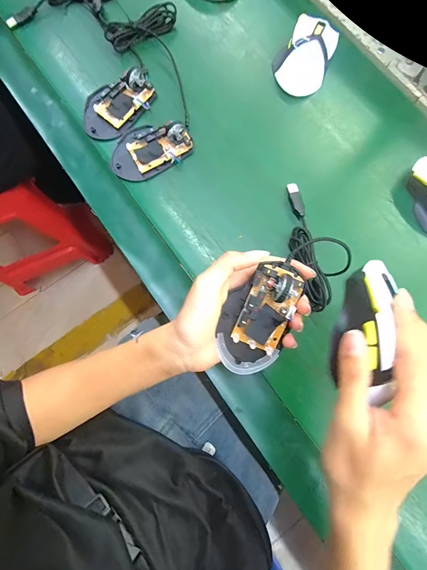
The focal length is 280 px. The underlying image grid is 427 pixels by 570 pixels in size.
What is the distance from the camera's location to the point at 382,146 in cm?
48.5

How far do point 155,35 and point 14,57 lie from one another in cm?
20.1

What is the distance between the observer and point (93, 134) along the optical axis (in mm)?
379

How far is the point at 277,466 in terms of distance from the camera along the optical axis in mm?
304

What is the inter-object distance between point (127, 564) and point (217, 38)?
0.624 metres

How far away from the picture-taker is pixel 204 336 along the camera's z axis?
10.05 inches

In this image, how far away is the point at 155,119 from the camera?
38.6cm

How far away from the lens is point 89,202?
358 millimetres

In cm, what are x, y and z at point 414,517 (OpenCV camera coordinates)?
(21.6, 24.9, 30.2)

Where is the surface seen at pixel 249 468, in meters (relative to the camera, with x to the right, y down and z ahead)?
(0.048, 0.244, 0.375)

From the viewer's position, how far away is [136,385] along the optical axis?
0.925 ft

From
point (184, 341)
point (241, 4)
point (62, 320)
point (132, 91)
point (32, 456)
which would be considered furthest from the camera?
point (62, 320)

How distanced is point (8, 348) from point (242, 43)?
1.162 meters

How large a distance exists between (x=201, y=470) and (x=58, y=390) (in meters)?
0.183

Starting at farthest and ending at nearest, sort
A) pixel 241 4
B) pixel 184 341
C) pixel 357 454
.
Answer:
pixel 241 4 > pixel 184 341 > pixel 357 454

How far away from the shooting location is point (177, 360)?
26.3 centimetres

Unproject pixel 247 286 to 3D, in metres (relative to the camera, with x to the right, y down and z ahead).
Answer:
(0.033, 0.001, 0.269)

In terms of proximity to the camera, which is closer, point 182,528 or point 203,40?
point 182,528

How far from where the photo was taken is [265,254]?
0.253m

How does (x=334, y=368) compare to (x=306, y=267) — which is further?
(x=306, y=267)

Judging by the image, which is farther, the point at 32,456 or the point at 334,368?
the point at 32,456

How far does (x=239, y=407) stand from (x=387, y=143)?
1.615 ft

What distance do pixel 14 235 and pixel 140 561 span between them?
1.225 m
